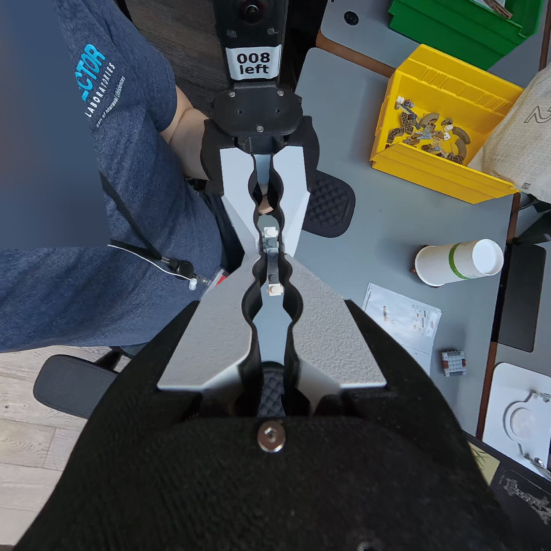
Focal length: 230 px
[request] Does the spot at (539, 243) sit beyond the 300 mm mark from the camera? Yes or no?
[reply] yes
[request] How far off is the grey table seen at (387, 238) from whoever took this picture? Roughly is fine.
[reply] 507 mm
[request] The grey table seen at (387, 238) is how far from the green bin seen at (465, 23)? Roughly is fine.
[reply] 482 mm
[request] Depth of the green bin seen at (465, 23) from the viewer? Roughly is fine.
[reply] 493 mm
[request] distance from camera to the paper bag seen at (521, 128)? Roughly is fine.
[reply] 442 mm
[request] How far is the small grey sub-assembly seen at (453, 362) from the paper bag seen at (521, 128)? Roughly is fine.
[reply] 475 mm
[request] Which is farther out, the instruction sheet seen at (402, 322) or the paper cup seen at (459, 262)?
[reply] the instruction sheet
